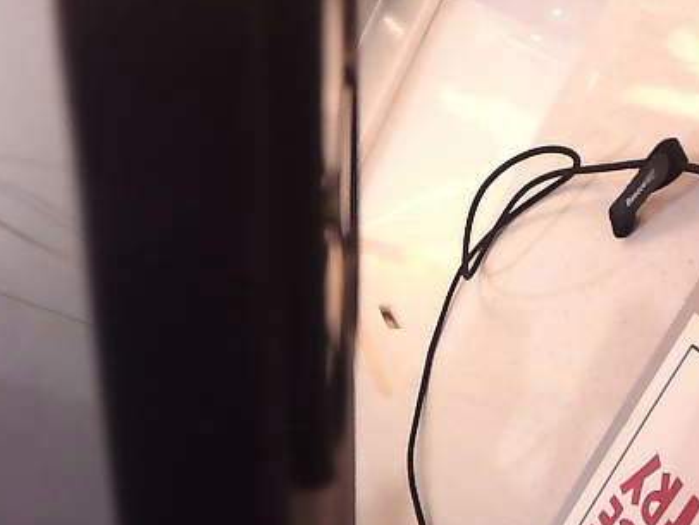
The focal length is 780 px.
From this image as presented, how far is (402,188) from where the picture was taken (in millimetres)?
741

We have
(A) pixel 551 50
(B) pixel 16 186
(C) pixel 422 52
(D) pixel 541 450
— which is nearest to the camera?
(D) pixel 541 450

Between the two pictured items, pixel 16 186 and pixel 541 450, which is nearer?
pixel 541 450

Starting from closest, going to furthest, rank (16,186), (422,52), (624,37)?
(624,37)
(422,52)
(16,186)

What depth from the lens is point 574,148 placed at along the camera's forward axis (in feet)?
1.34

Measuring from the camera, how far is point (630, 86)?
1.253ft

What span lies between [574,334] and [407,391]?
0.562ft

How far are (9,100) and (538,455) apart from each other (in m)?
0.93

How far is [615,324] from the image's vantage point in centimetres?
31.6

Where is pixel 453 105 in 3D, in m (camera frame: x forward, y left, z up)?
(0.685, -0.091, 0.136)

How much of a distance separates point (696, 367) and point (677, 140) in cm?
10.8

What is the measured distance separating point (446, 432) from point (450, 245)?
0.573 feet

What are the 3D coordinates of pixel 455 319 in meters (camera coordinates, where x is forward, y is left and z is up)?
(0.465, -0.063, -0.034)

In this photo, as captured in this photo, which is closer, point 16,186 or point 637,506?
point 637,506

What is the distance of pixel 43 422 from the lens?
120.1 centimetres

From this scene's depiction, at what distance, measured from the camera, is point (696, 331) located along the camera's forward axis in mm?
242

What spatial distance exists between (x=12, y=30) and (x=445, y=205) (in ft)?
2.25

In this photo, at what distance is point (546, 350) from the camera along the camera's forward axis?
35.6 centimetres

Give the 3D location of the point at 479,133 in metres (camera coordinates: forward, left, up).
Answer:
(0.598, -0.099, 0.098)

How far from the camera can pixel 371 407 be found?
21.20 inches

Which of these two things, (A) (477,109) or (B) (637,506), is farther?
(A) (477,109)

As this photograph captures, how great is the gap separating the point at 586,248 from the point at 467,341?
102 mm

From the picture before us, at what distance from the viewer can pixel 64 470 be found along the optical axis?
123.4 cm
